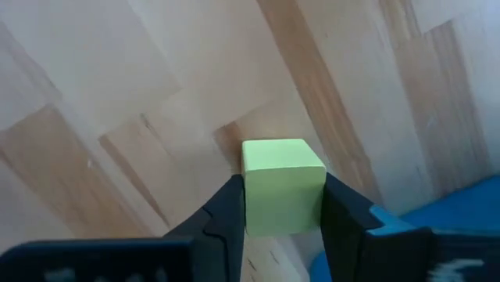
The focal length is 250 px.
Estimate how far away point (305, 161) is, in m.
0.095
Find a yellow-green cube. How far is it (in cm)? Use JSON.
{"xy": [283, 184], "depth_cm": 9.2}
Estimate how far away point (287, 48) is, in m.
0.108
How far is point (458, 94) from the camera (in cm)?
12.0
